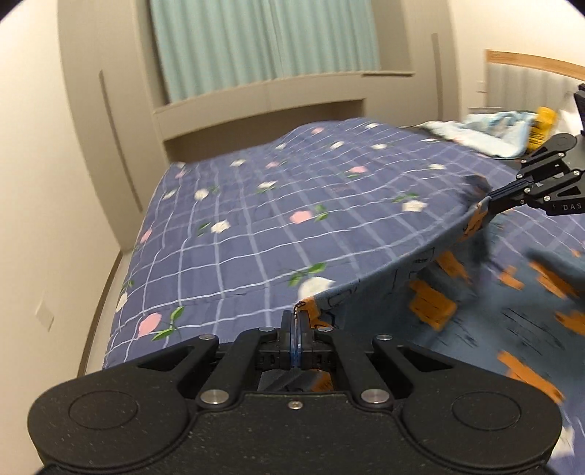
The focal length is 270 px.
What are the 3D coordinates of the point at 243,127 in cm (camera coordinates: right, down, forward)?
(-34.5, -81.8, 165.5)

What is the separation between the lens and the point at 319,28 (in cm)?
165.1

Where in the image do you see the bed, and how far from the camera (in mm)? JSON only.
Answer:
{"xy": [256, 219], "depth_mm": 563}

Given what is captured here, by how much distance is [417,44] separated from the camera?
1480mm

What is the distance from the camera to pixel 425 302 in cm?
30.4

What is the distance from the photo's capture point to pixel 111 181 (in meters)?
1.421

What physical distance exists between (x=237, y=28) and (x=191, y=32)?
0.354 metres

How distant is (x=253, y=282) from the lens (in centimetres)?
39.9

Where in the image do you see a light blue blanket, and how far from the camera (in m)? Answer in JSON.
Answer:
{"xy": [490, 132], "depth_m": 0.970}

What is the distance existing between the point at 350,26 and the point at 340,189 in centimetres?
205.5

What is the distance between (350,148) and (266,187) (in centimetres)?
35.9

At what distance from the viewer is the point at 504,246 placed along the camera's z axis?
0.348 m

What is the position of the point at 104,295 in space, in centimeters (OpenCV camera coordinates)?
(-109.3, 24.8, 127.0)

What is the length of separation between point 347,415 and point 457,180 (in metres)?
0.670

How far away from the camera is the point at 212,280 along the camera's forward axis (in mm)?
414

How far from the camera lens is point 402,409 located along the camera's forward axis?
0.175 ft

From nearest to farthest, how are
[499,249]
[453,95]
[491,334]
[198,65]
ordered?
[491,334]
[499,249]
[198,65]
[453,95]

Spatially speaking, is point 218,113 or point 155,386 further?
point 218,113

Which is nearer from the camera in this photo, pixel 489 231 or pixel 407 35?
pixel 489 231
